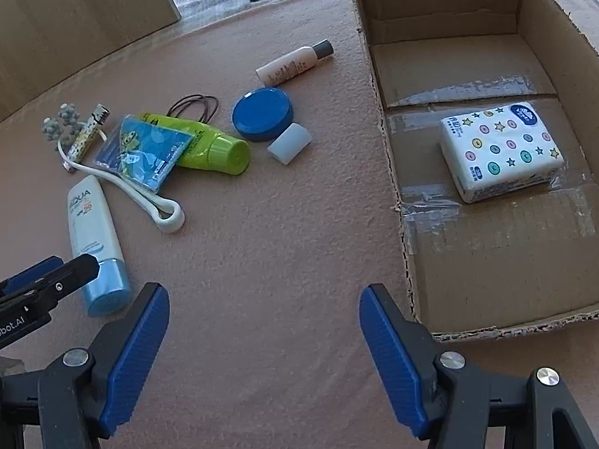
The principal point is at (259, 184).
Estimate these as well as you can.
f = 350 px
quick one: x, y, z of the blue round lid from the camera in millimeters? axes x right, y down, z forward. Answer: 0, -66, 277
